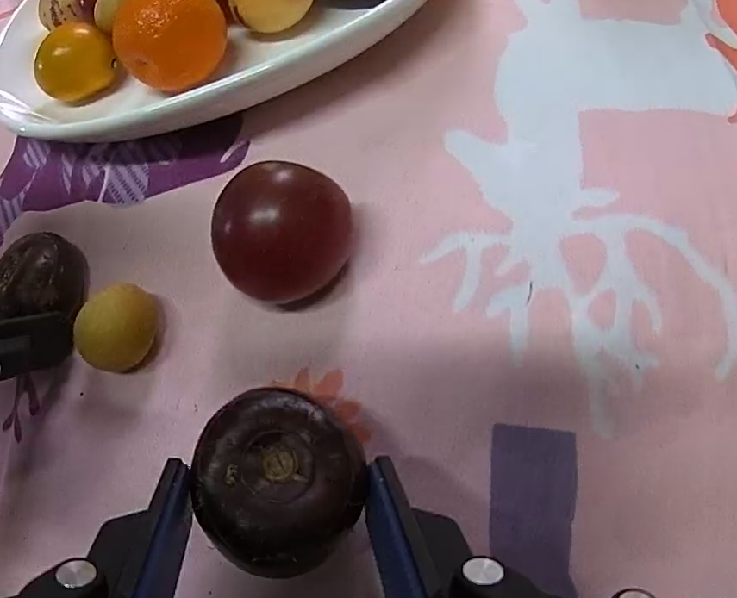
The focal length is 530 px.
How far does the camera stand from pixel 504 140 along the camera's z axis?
0.173 meters

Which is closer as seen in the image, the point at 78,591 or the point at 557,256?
the point at 78,591

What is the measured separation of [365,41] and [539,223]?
8.6cm

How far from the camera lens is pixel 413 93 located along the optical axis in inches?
7.39

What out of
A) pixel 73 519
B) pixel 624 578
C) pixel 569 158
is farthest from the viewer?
pixel 569 158

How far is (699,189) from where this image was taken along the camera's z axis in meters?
0.151

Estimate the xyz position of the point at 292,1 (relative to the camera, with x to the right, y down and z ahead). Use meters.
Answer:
(-0.026, -0.119, 0.186)

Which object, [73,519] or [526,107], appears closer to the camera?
[73,519]

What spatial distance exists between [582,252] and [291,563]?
0.117m

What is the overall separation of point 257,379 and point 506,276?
7.9 centimetres

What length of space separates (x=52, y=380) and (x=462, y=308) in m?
0.139

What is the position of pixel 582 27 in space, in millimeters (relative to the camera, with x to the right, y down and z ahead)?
(94, -114, 190)

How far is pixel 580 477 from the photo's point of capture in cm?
12.7

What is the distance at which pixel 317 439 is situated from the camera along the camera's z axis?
0.112 metres

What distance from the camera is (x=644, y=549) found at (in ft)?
0.378

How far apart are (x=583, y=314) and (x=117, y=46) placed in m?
0.194

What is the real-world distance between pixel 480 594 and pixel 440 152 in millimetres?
140

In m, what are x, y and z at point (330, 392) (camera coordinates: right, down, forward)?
(-0.010, 0.026, 0.145)

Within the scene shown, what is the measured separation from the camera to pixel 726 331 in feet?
0.435

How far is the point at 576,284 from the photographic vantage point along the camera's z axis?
147 mm

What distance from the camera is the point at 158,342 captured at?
0.160 meters

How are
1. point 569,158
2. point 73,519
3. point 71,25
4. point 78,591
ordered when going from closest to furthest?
point 78,591, point 73,519, point 569,158, point 71,25
